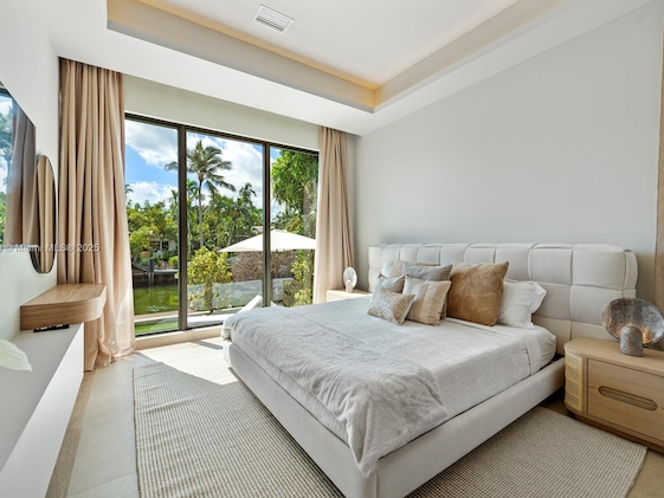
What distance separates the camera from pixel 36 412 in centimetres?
96

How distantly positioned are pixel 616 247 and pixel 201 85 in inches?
150

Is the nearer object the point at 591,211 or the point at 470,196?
the point at 591,211

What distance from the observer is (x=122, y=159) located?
9.95 feet

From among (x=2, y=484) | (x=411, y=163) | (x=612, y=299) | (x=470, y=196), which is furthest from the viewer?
(x=411, y=163)

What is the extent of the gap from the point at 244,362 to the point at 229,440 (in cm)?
56

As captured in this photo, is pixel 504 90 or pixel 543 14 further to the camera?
pixel 504 90

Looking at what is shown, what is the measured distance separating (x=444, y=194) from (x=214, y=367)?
3.00 m

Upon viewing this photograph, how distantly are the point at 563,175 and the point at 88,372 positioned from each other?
14.7ft

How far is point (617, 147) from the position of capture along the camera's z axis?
7.40 ft

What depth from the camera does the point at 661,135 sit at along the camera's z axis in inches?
79.8

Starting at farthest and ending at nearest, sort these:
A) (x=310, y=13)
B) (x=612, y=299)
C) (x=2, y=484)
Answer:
(x=310, y=13) → (x=612, y=299) → (x=2, y=484)

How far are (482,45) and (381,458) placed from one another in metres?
3.22

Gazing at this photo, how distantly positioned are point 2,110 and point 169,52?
1621 mm

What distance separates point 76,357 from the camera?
1792mm

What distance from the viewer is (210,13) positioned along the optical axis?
2505 millimetres

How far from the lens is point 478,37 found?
2.70m

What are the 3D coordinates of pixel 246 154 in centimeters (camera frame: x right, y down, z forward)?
(-114, -126, 396)

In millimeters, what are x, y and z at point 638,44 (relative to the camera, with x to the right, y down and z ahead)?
(2166, -1450, 2162)

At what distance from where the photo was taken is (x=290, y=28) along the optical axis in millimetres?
2704

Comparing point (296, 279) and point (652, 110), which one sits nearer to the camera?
point (652, 110)

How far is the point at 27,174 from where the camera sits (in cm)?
163

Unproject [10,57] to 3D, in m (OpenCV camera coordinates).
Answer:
(-1.59, -0.94, 1.44)
